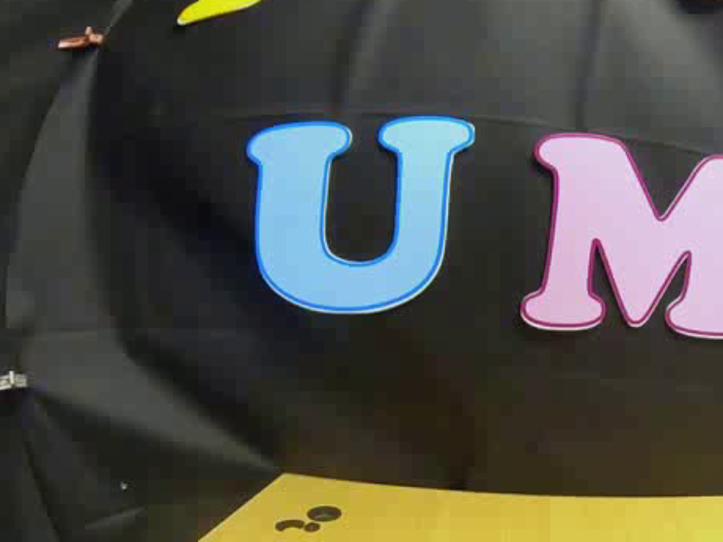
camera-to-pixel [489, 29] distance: 67.6 cm
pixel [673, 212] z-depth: 60.3 cm
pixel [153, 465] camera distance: 82.4 cm
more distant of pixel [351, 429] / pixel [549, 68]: pixel [351, 429]
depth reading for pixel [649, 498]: 63.0 cm
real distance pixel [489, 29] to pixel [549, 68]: 12.0 cm
